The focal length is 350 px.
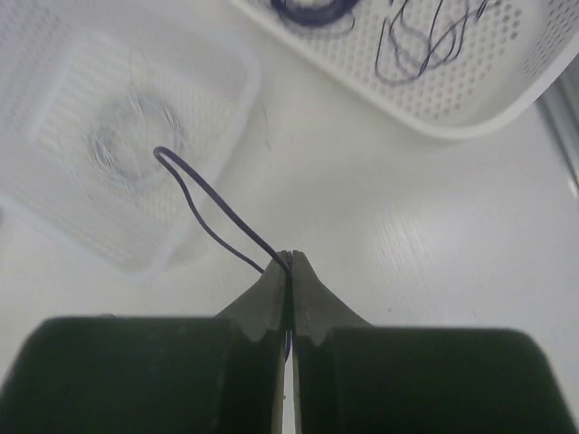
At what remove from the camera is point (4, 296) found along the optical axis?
1.610 feet

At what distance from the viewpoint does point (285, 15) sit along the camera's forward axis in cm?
42.2

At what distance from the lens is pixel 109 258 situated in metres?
0.353

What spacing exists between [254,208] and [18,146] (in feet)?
1.088

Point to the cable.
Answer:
(217,202)

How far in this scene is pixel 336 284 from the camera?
0.412 meters

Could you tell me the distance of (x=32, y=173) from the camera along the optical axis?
0.433 m

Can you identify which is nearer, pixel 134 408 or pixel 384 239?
pixel 134 408

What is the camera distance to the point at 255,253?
43.3 cm

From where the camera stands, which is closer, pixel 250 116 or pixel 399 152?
pixel 399 152

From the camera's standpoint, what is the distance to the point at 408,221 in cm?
40.4

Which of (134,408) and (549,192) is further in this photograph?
(549,192)

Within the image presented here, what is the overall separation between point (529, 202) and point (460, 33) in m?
0.207

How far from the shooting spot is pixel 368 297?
1.323 ft

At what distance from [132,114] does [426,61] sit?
1.223 feet

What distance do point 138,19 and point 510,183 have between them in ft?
1.534

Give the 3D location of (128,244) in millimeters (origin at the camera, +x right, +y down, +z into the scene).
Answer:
(-179, 31, 384)

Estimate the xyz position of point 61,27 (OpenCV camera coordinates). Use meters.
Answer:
(-0.311, -0.253, 0.471)
